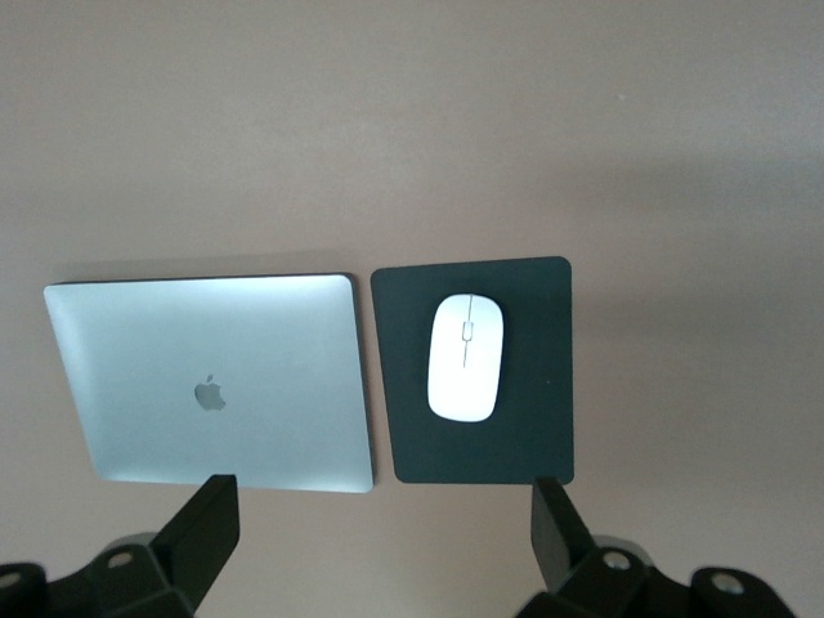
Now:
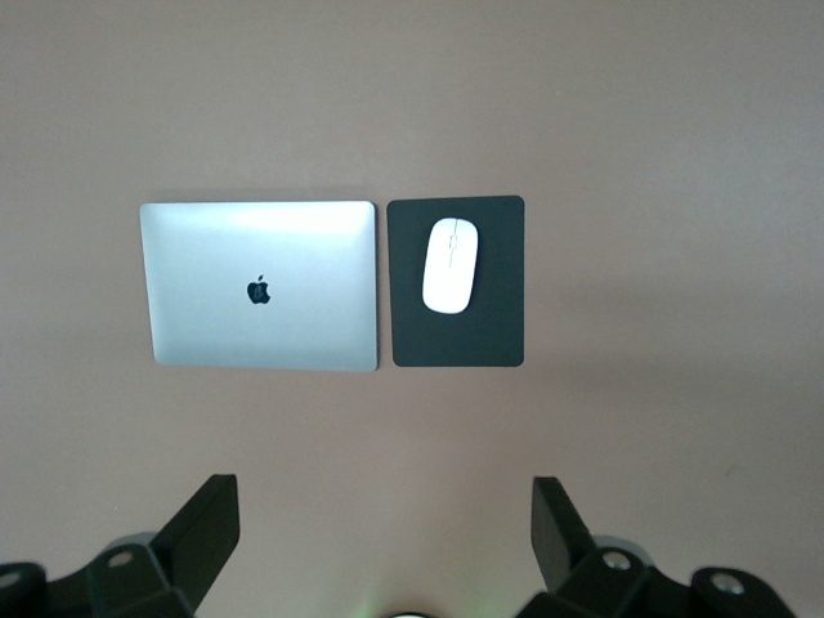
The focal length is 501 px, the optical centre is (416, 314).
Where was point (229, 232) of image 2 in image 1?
[162, 320]
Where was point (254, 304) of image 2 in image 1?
[206, 411]
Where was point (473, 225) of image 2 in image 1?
[495, 304]
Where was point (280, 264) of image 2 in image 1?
[233, 361]
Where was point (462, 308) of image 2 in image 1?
[485, 415]
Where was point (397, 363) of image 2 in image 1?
[401, 479]
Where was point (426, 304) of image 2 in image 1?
[435, 410]
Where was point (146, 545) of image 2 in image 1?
on the gripper
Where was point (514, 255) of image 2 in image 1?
[557, 340]
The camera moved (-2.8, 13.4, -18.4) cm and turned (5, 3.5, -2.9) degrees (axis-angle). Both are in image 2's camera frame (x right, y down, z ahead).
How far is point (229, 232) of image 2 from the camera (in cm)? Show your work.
Same point in image 1: (162, 320)
Lens distortion: small
Corrected for the turn = (162, 320) rotated by (-5, -3.5, 2.9) degrees = (120, 351)
Shift in y = 351 - 232 = 119 px
Pixels from centre = 351 - 314 = 37 px
Depth = (focal length * move down - pixels from centre * move ahead) / shift = (501 * 13.4 - 37 * (-18.4)) / 119 = (6713.4 - (-680.8)) / 119 = 7394.2 / 119 = 62.1 cm
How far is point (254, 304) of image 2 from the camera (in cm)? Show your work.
Same point in image 1: (206, 411)
Lens distortion: small
Corrected for the turn = (206, 411) rotated by (-5, -3.5, 2.9) degrees = (158, 449)
Shift in y = 449 - 304 = 145 px
Pixels from centre = 449 - 314 = 135 px
Depth = (focal length * move down - pixels from centre * move ahead) / shift = (501 * 13.4 - 135 * (-18.4)) / 145 = (6713.4 - (-2484)) / 145 = 9197.4 / 145 = 63.4 cm
